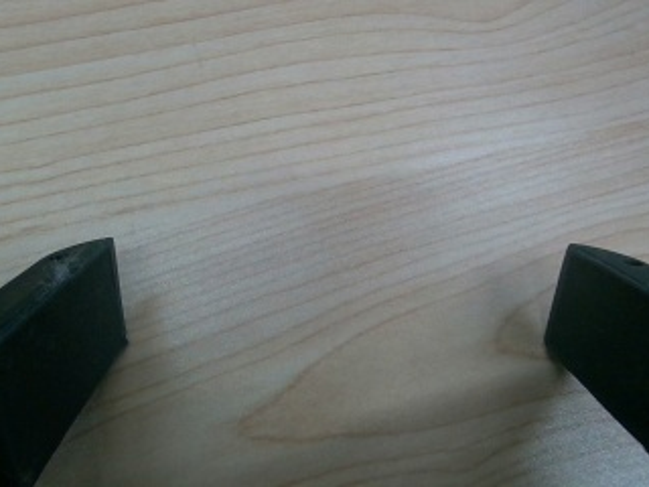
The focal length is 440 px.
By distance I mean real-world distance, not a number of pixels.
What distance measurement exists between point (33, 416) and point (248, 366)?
42mm

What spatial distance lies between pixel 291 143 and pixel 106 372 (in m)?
0.071

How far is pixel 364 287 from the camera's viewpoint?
0.334 feet

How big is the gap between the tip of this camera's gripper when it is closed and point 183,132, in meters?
0.054

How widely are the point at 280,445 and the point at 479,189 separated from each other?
78 millimetres

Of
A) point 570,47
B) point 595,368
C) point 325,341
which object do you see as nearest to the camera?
point 595,368

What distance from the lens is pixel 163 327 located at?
3.71 inches

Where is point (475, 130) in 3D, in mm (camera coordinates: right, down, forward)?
(41, -31, 123)

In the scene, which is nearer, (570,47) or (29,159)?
(29,159)

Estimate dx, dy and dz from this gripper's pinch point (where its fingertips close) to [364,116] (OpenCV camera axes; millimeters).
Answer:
(9, -42, 10)

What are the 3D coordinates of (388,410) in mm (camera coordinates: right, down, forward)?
(13, 34, 91)

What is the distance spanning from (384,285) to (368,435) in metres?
0.032

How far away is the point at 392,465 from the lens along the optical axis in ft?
0.285

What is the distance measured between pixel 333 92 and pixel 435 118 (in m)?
0.029

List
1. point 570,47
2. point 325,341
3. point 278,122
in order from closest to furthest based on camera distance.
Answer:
1. point 325,341
2. point 278,122
3. point 570,47

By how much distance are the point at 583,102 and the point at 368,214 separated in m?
0.074

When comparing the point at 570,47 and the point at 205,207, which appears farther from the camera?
the point at 570,47

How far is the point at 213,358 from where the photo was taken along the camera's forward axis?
9.2cm

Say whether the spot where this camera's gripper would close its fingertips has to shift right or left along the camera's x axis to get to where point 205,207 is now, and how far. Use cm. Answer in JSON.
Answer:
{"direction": "left", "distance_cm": 3.2}

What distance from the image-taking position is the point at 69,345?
6.7 cm

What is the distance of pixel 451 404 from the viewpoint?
93 mm

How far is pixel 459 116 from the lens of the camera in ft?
0.410

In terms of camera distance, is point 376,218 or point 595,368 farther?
point 376,218

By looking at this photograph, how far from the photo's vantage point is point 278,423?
88mm

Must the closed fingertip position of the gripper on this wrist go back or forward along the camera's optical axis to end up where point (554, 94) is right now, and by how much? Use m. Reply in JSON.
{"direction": "forward", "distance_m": 0.018}

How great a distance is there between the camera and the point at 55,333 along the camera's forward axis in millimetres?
64

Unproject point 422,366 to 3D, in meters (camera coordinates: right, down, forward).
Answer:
(0.021, 0.026, 0.095)
